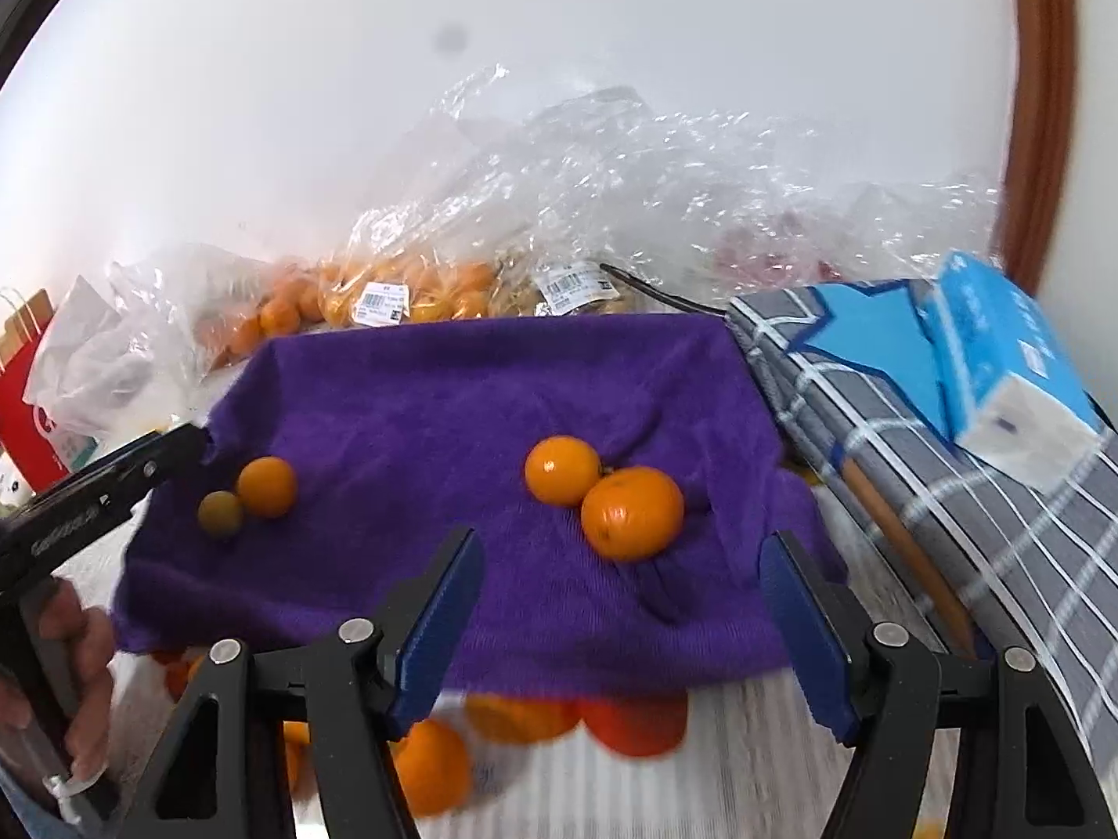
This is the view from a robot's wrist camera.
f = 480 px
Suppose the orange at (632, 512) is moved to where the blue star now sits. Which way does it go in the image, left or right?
right

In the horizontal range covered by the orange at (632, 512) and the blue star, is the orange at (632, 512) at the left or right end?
left

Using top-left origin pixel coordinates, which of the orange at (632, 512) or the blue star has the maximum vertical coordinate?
the orange

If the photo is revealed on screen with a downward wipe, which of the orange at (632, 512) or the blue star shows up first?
the blue star

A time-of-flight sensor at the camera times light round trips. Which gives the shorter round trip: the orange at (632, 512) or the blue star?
the orange

